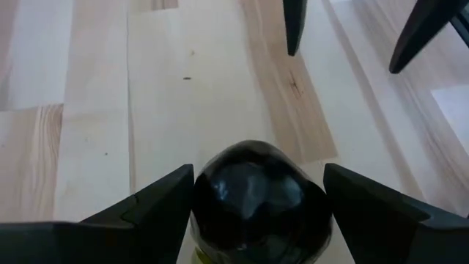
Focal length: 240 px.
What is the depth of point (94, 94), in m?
0.166
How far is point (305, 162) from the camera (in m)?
0.151
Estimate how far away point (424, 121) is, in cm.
16.4
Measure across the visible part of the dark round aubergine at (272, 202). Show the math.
Real span ≈ 5.8 cm
Opposite edges: (192, 202), (329, 202)
Span in pixels = 329 - 192 = 137 px
